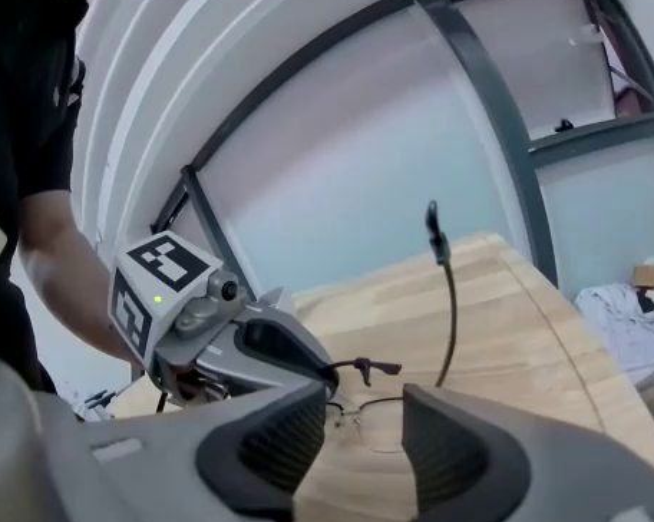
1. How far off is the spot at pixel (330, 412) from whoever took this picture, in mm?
190 mm
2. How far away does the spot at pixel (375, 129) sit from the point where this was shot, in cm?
89.4 cm
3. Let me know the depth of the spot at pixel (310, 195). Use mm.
1141 mm
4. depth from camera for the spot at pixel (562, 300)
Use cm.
14.5 cm
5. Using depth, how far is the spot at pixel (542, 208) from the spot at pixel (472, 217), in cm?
30.0 cm
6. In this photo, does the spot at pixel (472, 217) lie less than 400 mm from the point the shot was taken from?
No
